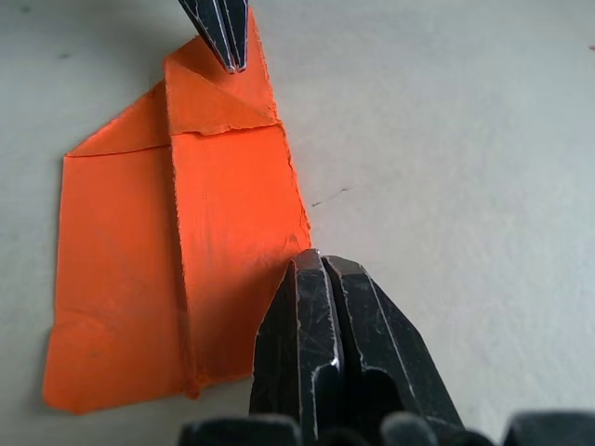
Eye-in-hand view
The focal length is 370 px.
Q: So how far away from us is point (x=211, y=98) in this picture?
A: 128mm.
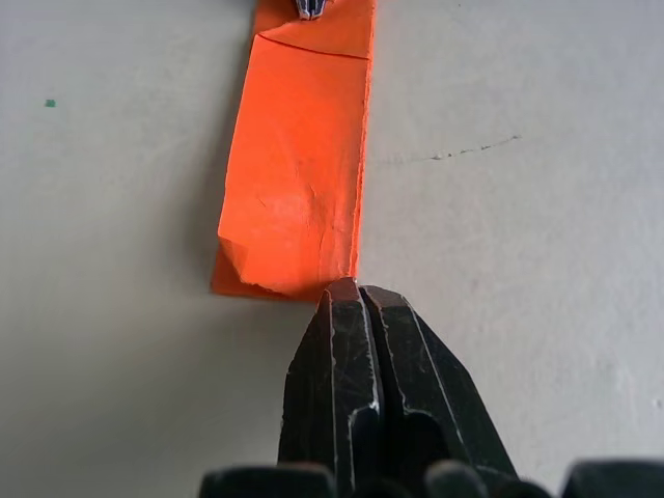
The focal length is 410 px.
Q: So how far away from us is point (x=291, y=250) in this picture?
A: 104mm.
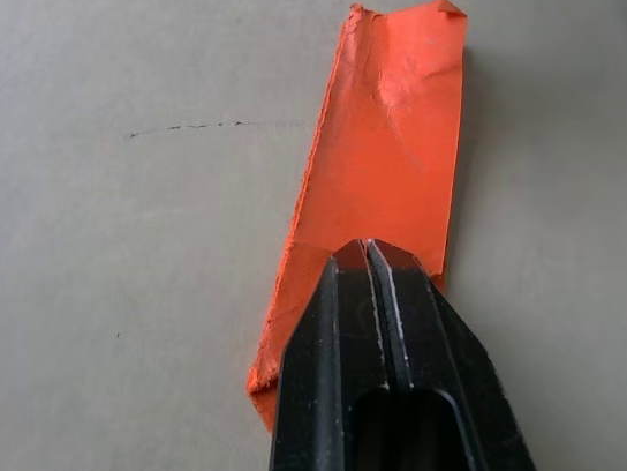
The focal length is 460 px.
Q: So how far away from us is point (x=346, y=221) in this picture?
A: 109mm.
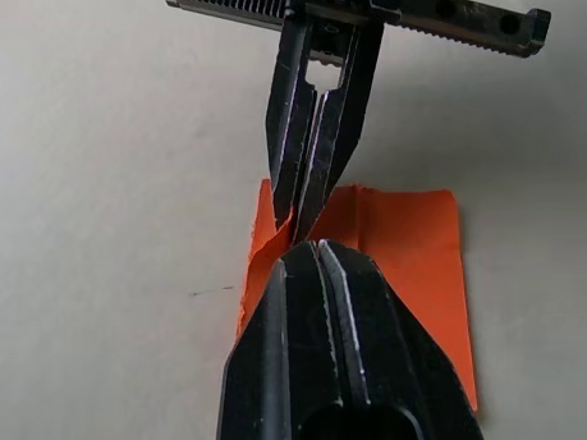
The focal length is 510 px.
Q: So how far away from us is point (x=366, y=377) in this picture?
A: 61mm.
